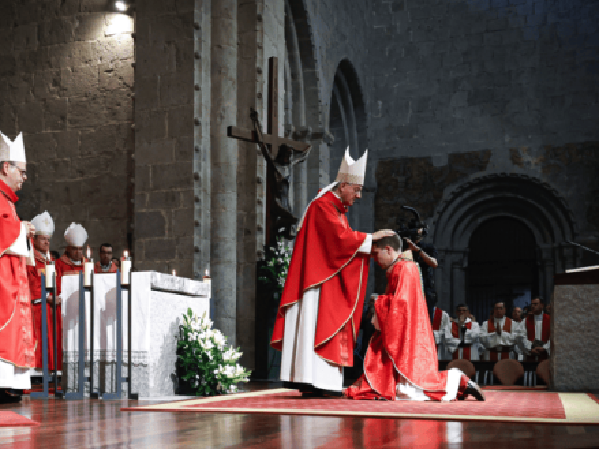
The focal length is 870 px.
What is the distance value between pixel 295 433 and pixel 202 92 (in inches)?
270

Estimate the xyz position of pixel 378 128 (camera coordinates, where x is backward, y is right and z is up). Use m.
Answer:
(-18.31, 1.63, 1.98)

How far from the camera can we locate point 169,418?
445cm

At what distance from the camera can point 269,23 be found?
36.0 feet

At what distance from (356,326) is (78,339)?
2151 mm

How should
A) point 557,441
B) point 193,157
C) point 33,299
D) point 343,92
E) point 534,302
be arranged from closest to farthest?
point 557,441, point 33,299, point 193,157, point 534,302, point 343,92

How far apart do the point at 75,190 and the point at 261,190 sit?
92.0 inches

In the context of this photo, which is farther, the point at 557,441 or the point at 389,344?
the point at 389,344

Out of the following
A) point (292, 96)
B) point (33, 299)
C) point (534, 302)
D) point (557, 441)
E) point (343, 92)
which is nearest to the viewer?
point (557, 441)

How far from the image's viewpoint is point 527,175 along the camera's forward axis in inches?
680

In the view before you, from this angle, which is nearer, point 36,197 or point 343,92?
point 36,197

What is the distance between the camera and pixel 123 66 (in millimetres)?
10573

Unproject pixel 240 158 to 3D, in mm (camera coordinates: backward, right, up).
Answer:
(-10543, -711, 793)

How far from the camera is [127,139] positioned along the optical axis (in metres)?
10.5

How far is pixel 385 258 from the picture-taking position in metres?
6.40

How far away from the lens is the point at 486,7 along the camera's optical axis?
59.1 ft

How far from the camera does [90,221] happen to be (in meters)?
10.6

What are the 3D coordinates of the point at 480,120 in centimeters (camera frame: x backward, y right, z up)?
(-1771, 360, 206)

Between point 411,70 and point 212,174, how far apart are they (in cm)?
920

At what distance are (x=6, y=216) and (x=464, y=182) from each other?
13214mm

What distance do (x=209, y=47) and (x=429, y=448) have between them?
790 centimetres

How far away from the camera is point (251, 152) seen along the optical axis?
10.5 metres

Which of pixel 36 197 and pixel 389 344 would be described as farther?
pixel 36 197
